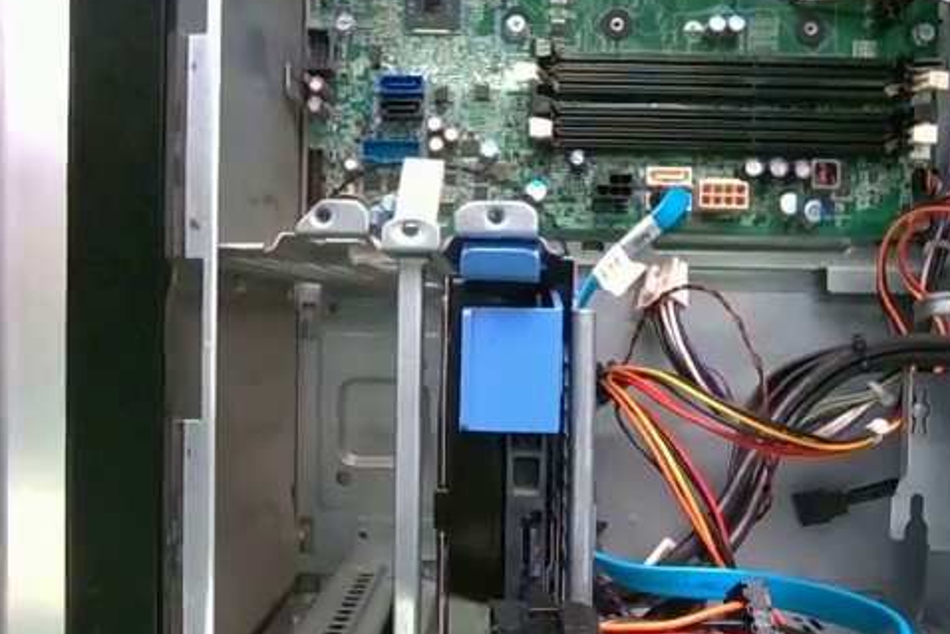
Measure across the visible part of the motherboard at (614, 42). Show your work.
Physical span ≈ 24.2 cm
Opposite edges: (309, 42), (937, 42)
Span in the image = 937 - 309 = 628 px
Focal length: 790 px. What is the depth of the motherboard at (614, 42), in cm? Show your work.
Depth = focal length · physical span / span in the image = 790 · 24.2 / 628 = 30.4 cm
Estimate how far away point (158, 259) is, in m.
0.149
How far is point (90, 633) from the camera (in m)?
0.150
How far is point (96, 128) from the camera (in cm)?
14.8
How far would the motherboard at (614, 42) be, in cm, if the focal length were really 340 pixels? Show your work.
Depth = focal length · physical span / span in the image = 340 · 24.2 / 628 = 13.1 cm
